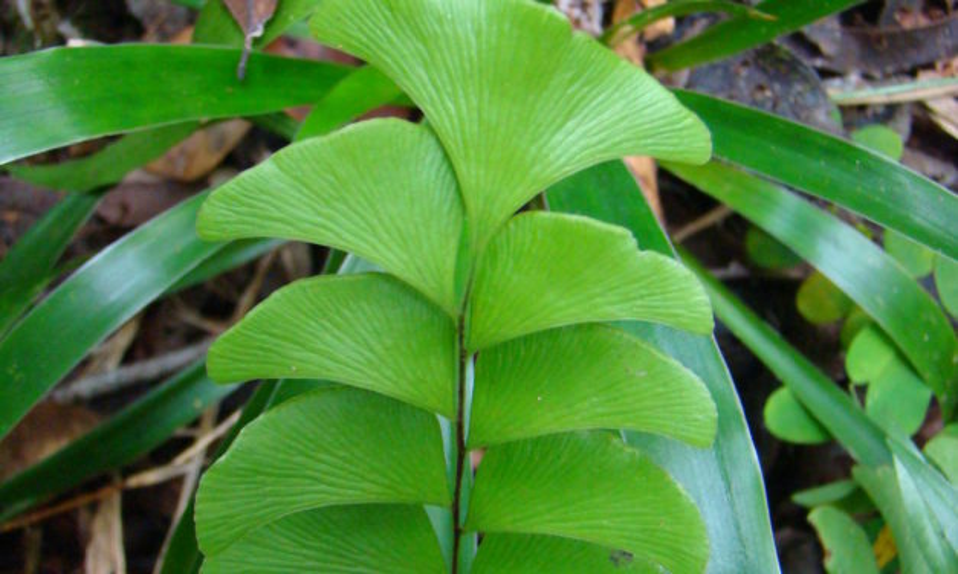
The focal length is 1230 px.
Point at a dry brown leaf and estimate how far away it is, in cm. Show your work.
Location: (200, 151)
Opposite edges: (158, 174), (249, 124)
Size in the image = √((249 - 158)² + (174 - 124)²) = 104 px
Actual size ≈ 1.3 cm
Depth = focal length × actual size / size in the image = 1230 × 1.3 / 104 = 15.4 cm
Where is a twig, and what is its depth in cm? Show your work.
Location: (132, 374)
Opposite edges: (54, 399), (208, 347)
Size in the image = √((208 - 54)² + (399 - 347)²) = 163 px
Actual size ≈ 2.0 cm
Depth = focal length × actual size / size in the image = 1230 × 2.0 / 163 = 15.1 cm
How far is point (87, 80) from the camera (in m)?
0.115
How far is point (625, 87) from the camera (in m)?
0.084
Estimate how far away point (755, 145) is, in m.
0.127
